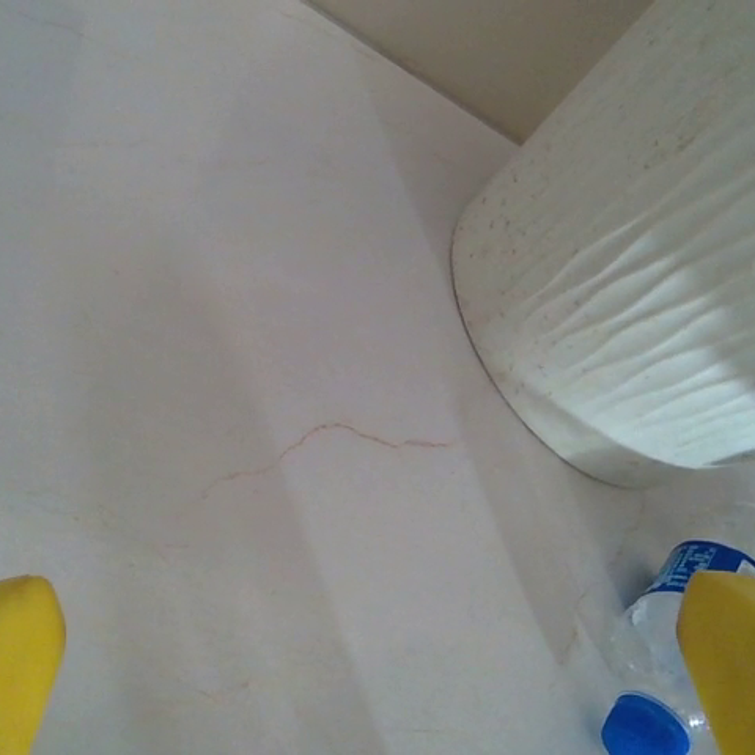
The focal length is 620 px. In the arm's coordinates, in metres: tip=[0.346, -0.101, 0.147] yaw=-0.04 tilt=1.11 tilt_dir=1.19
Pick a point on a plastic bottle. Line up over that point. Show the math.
Plastic bottle: pixel (656, 719)
Spot straight below the gripper: (131, 682)
Error right in the picture ≈ 0.197 m
Error up in the picture ≈ -0.008 m
Picture right, in the arm's axes = (cos(yaw), sin(yaw)) = (cos(-0.04), sin(-0.04)) = (0.999, -0.040)
Picture up, in the arm's axes = (-sin(yaw), cos(yaw)) = (0.040, 0.999)
Move = error right * picture right + error up * picture up = 0.197 * (0.999, -0.040) + (-0.008) * (0.040, 0.999) = (0.196, -0.016) m
New position = tip + move = (0.346, -0.101) + (0.196, -0.016) = (0.542, -0.117) m
Distance to move = sqrt(0.196^2 + (-0.016)^2) = 0.197 m
Lined up before moving (within 0.02 m)? 0.197 >= 0.02, so no
